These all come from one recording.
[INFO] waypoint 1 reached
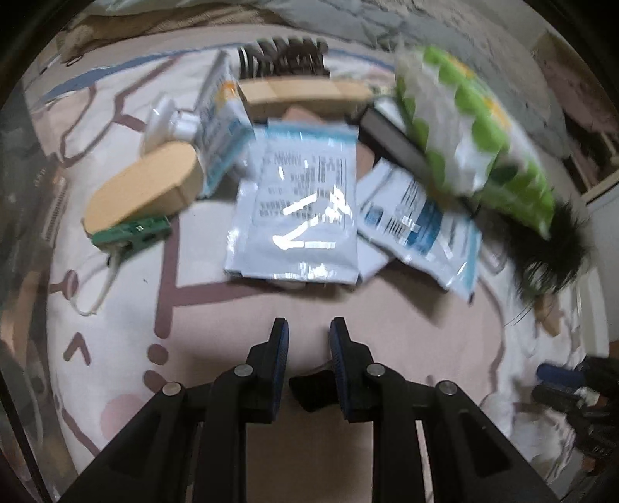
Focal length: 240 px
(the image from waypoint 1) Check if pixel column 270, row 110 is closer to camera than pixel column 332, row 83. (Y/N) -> Y
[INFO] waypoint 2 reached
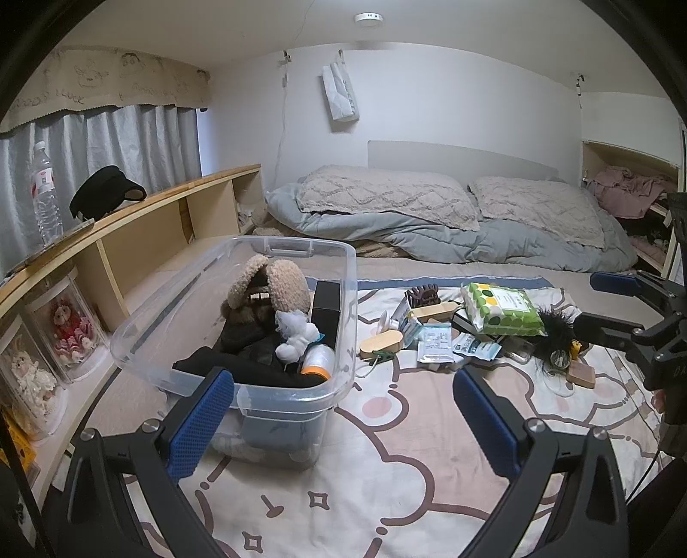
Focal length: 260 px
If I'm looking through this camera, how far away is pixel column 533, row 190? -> roughly 885 mm
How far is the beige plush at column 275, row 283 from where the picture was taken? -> roughly 389 mm
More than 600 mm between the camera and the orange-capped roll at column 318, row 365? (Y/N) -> N
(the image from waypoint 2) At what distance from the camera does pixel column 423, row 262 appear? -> roughly 880 mm
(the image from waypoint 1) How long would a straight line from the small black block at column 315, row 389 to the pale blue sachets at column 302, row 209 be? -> roughly 96 mm
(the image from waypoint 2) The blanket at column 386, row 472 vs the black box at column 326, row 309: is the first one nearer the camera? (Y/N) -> Y
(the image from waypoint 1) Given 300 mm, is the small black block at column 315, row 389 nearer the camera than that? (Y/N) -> Y
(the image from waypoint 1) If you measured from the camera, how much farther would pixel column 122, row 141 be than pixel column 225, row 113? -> roughly 31 mm
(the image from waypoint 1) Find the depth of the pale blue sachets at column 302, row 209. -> roughly 120 mm
